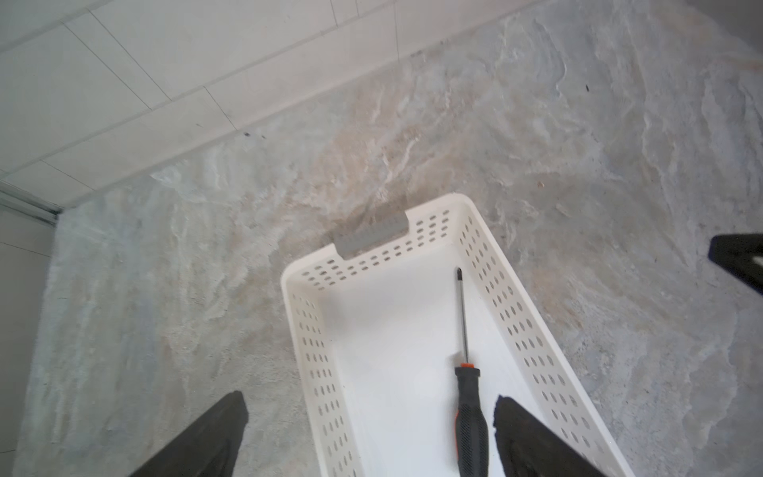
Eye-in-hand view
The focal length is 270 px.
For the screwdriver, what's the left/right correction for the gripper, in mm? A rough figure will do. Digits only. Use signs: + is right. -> +92
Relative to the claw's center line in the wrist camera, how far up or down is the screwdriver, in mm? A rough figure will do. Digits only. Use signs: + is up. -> -172
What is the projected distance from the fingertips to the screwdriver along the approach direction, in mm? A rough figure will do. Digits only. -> 96
